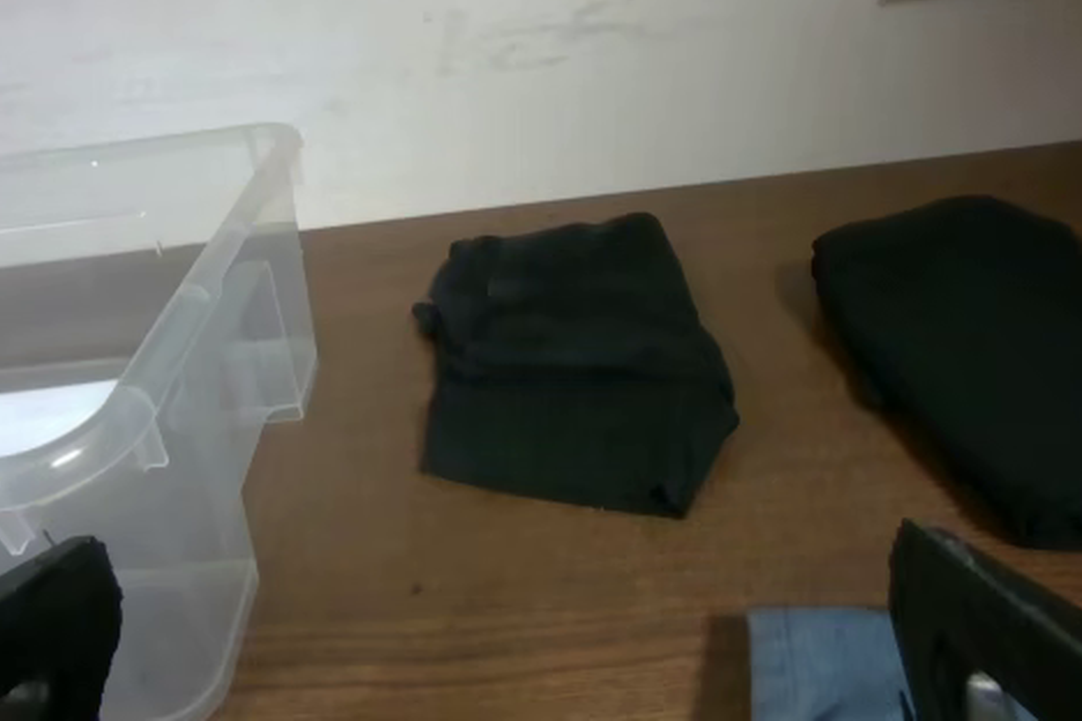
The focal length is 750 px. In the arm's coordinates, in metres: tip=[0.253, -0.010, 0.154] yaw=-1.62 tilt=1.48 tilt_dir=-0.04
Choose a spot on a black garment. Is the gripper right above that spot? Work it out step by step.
Black garment: pixel (579, 412)
Going straight down, the gripper lands: below the picture
Gap right in the picture: about 0.035 m
Gap up in the picture: about 0.214 m
Picture right, in the arm's axes = (cos(yaw), sin(yaw)) = (cos(-1.62), sin(-1.62)) = (-0.049, -0.999)
Picture up, in the arm's axes = (-sin(yaw), cos(yaw)) = (0.999, -0.049)
Move = gap right * picture right + gap up * picture up = 0.035 * (-0.049, -0.999) + 0.214 * (0.999, -0.049) = (0.212, -0.045) m
New position = tip + move = (0.253, -0.010) + (0.212, -0.045) = (0.465, -0.055) m
Distance to move = sqrt(0.212^2 + (-0.045)^2) = 0.217 m
Lined up (within 0.02 m)? 0.217 >= 0.02, so no
